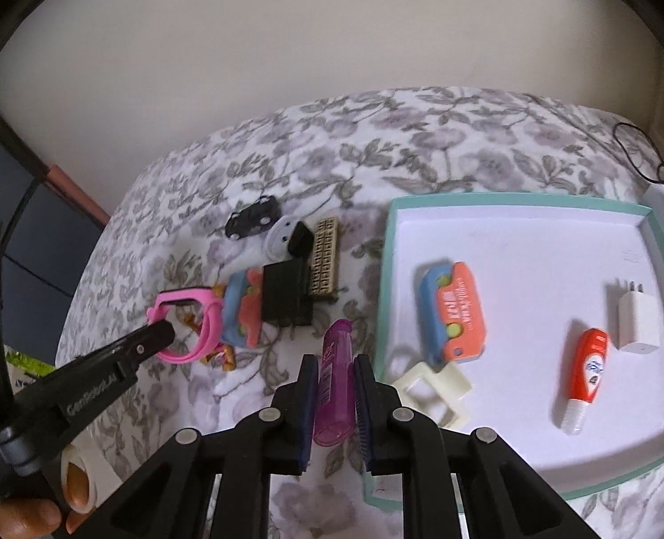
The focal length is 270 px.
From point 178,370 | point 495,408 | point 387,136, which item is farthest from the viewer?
point 387,136

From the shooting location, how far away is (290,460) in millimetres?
60

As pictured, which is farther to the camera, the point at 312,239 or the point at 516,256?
the point at 312,239

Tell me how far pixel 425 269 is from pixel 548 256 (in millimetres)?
110

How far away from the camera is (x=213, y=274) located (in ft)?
0.981

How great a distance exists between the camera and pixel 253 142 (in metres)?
0.433

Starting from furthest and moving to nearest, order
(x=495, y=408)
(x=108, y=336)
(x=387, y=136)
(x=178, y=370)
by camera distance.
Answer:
(x=108, y=336)
(x=387, y=136)
(x=178, y=370)
(x=495, y=408)

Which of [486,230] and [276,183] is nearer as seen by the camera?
[486,230]

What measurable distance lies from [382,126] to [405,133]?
38 mm

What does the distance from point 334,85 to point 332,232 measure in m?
0.332

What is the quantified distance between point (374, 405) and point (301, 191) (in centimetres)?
26.6

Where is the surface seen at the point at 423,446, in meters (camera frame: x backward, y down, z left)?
(-0.058, 0.046, -0.025)

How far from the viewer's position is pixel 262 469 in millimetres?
53

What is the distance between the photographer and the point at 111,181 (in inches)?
34.38

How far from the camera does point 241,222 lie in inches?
11.55

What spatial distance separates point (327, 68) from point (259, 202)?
0.293 m

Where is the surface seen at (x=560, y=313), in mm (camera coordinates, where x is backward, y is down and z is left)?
(-151, 29, -173)

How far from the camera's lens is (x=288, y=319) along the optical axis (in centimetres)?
21.1

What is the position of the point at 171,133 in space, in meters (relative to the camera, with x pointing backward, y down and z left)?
(-0.592, -0.385, 0.437)

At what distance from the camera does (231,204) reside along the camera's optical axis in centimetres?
34.6

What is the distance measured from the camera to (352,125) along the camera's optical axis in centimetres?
35.0

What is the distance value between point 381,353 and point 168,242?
35.5 cm

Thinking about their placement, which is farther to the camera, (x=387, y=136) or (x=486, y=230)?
(x=387, y=136)
